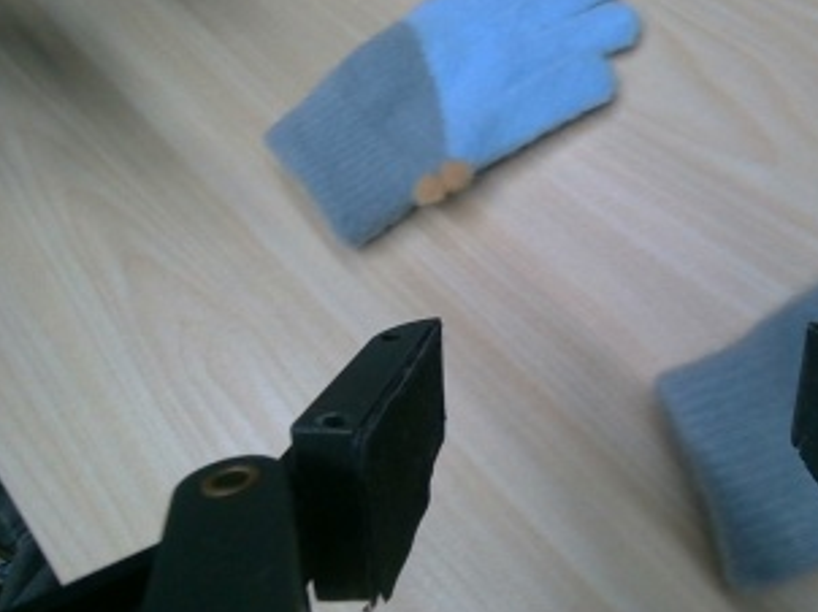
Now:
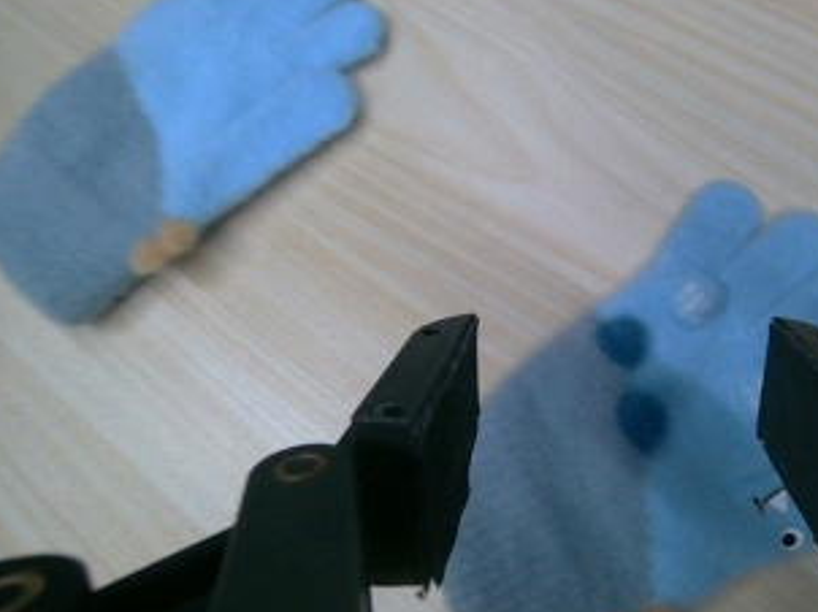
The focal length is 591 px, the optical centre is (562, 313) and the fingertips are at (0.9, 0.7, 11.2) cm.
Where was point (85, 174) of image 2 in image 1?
[378, 118]
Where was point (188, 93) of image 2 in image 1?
[468, 61]
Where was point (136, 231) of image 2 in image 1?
[422, 168]
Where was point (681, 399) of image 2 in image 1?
out of view
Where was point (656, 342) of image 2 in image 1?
out of view
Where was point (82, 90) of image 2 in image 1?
[384, 50]
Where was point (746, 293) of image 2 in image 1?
out of view
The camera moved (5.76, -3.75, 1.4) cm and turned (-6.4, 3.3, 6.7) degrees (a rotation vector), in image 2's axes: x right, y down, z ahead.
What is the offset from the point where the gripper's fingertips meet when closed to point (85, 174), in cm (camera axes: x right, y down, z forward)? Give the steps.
Same point in image 1: (378, 118)
Lens distortion: small
With the camera's turn undone = (378, 118) rotated by (6.4, -3.3, -6.7) degrees = (304, 64)
Disparity in x = 304 - 85 = 219 px
Pixels from centre = 304 - 562 = -258 px
Depth = (focal length * move right - pixels from centre * move ahead) / disparity = (591 * 5.76 - (-258) * 1.4) / 219 = (3404.16 - (-361.2)) / 219 = 3765.36 / 219 = 17.2 cm
Right of the camera ~ -14.1 cm
Down from the camera ~ -4.1 cm
Offset = (right, down, depth) - fingertips = (-14.1, -4.1, 17.2) - (0.9, 0.7, 11.2) = (-15.0, -4.8, 6.0) cm
Between the fingers? no
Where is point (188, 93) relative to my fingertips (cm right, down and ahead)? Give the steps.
Same point in image 1: (468, 61)
Lens distortion: small
With the camera's turn undone = (468, 61) rotated by (6.4, -3.3, -6.7) degrees = (392, -9)
Disparity in x = 392 - 188 = 204 px
Pixels from centre = 392 - 562 = -170 px
Depth = (focal length * move right - pixels from centre * move ahead) / disparity = (591 * 5.76 - (-170) * 1.4) / 204 = (3404.16 - (-238)) / 204 = 3642.16 / 204 = 17.9 cm
Right of the camera ~ -11.5 cm
Down from the camera ~ -6.7 cm
Offset = (right, down, depth) - fingertips = (-11.5, -6.7, 17.9) - (0.9, 0.7, 11.2) = (-12.4, -7.4, 6.7) cm
Between the fingers? no
